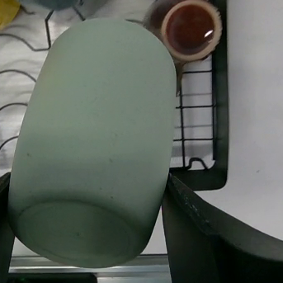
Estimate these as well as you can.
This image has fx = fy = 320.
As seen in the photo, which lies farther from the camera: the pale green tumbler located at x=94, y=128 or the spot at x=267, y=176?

the spot at x=267, y=176

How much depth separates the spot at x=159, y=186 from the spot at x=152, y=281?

approximately 30.9cm

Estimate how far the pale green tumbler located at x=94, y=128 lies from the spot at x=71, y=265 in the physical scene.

approximately 5.7cm

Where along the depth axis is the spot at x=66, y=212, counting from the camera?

approximately 10.5cm

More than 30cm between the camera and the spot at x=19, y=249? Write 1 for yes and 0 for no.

1

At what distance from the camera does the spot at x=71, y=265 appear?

approximately 12.5cm

